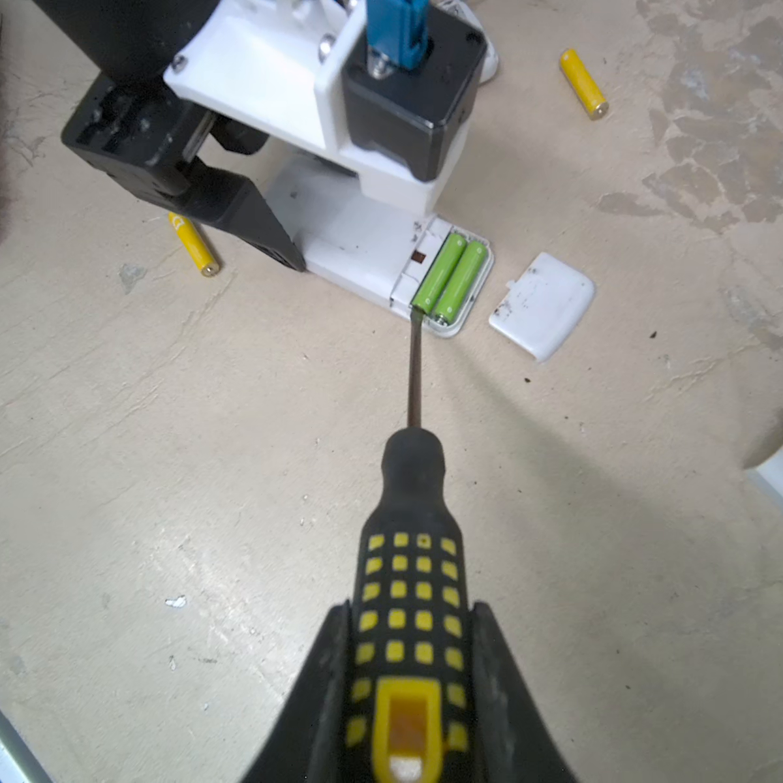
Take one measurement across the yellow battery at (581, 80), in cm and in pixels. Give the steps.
Physical span ≈ 4.4 cm
Endpoints: (564, 52), (602, 115)
Span in the image = sqrt((602 - 564)^2 + (115 - 52)^2) = 74 px
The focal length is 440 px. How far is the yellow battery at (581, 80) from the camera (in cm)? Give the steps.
Distance from the camera = focal length * physical span / span in the image = 440 * 4.4 / 74 = 26.2 cm
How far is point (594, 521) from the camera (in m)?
0.20
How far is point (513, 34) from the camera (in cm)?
27.7
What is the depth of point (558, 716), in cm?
18.2
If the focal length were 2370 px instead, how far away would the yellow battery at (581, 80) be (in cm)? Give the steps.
Distance from the camera = focal length * physical span / span in the image = 2370 * 4.4 / 74 = 140.9 cm
